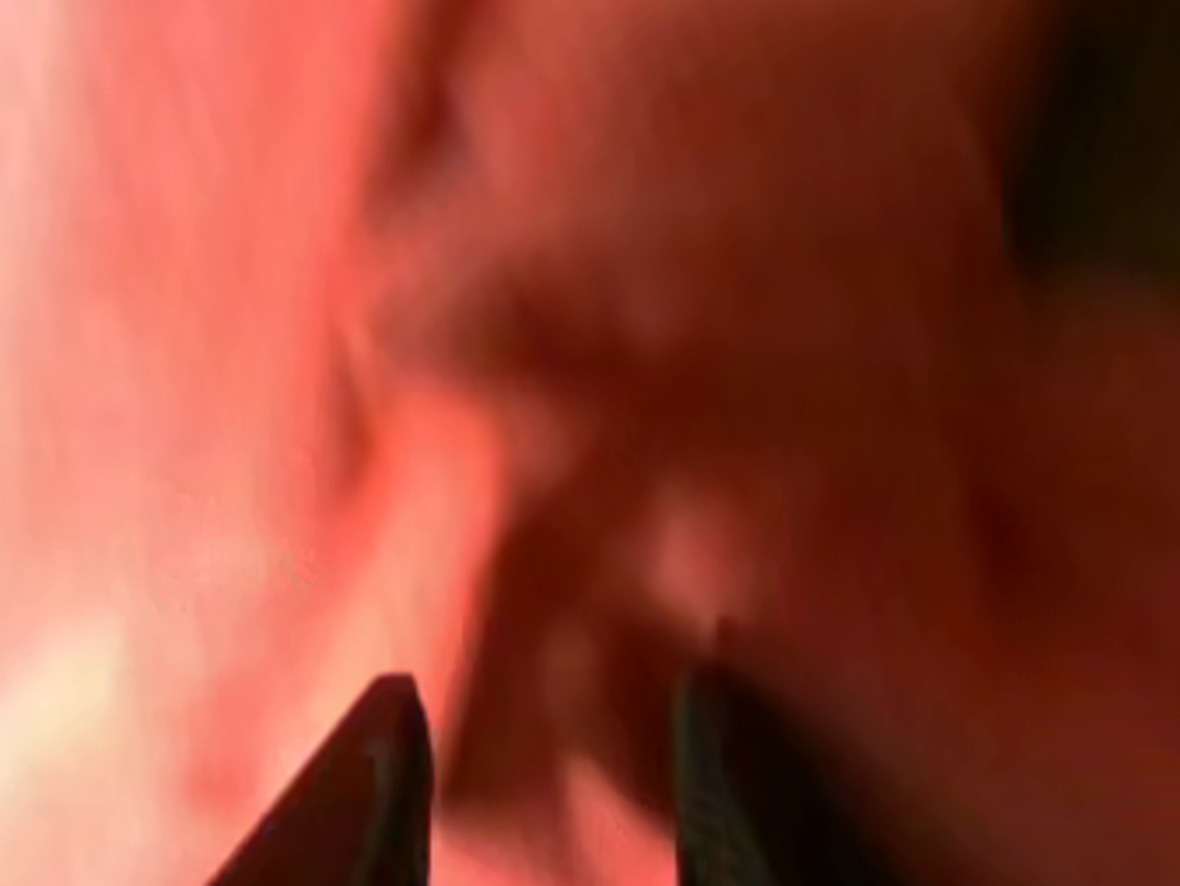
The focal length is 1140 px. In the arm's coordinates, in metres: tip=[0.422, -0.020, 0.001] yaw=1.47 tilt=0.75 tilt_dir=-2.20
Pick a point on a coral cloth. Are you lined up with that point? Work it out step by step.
Coral cloth: at (246, 267)
Spot straight below the gripper: (621, 720)
Error right in the image: about -0.055 m
Error up in the image: about 0.041 m
Image right, in the arm's axes = (cos(yaw), sin(yaw)) = (cos(1.47), sin(1.47)) = (0.101, 0.995)
Image up, in the arm's axes = (-sin(yaw), cos(yaw)) = (-0.995, 0.101)
Move = error right * image right + error up * image up = -0.055 * (0.101, 0.995) + 0.041 * (-0.995, 0.101) = (-0.046, -0.051) m
Goal = tip + move = (0.422, -0.020) + (-0.046, -0.051) = (0.376, -0.071) m
Distance to move = sqrt((-0.046)^2 + (-0.051)^2) = 0.069 m
Lined up (within 0.02 m)? 0.069 >= 0.02, so no
